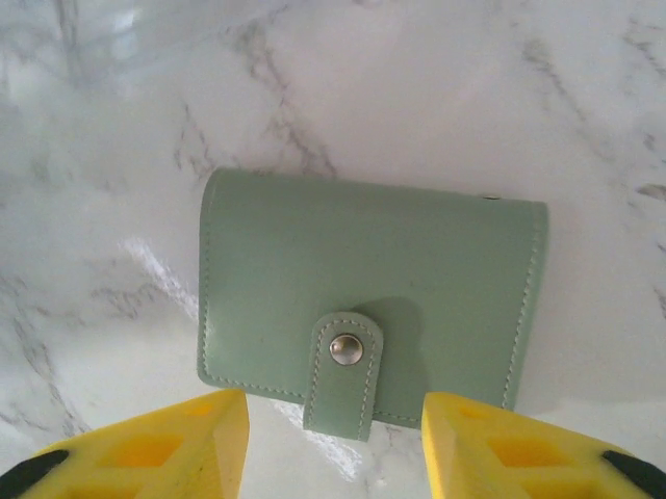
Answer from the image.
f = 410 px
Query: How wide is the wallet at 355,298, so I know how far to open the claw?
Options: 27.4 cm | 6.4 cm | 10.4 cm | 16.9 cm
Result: 10.4 cm
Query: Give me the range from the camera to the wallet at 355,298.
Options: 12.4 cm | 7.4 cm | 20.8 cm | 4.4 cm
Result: 12.4 cm
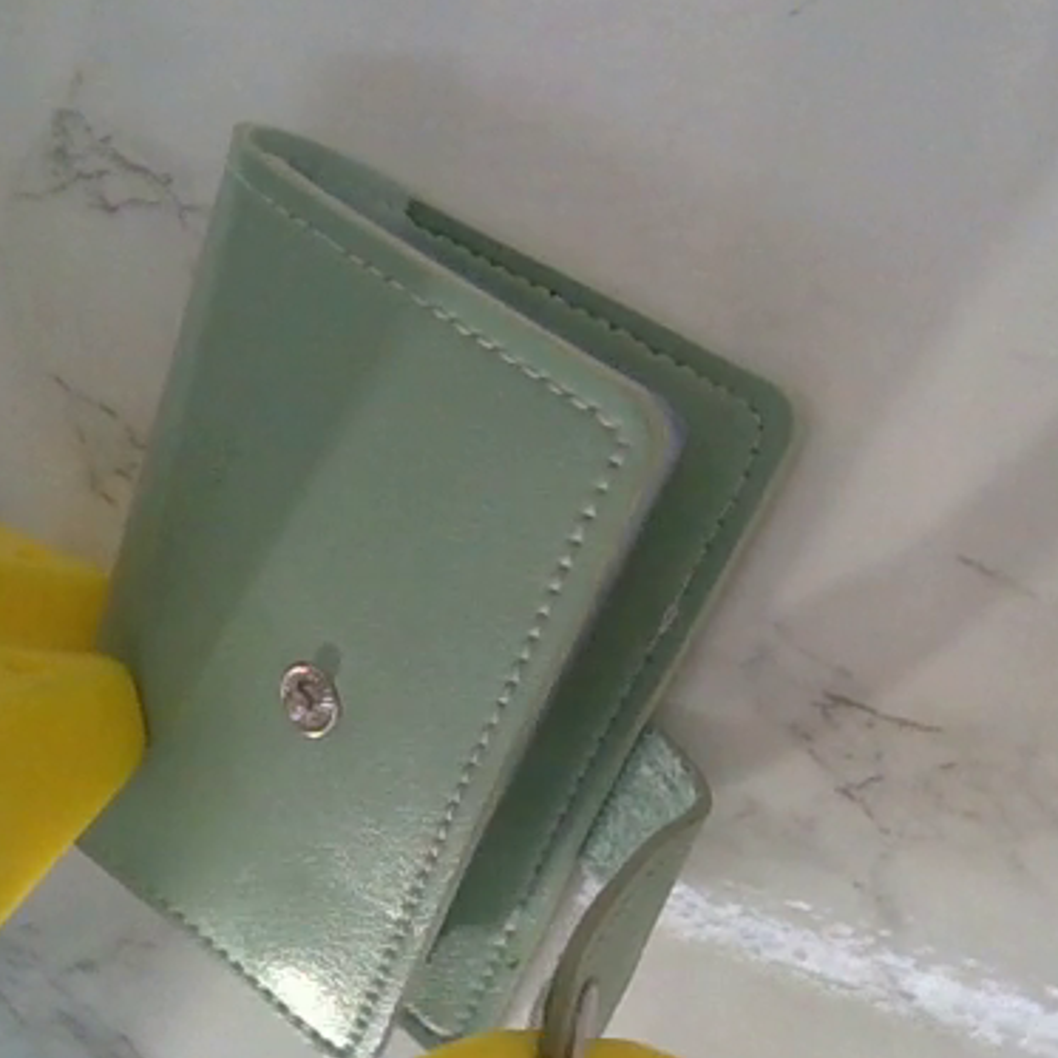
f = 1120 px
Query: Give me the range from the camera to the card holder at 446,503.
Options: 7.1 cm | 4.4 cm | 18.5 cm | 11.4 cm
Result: 11.4 cm
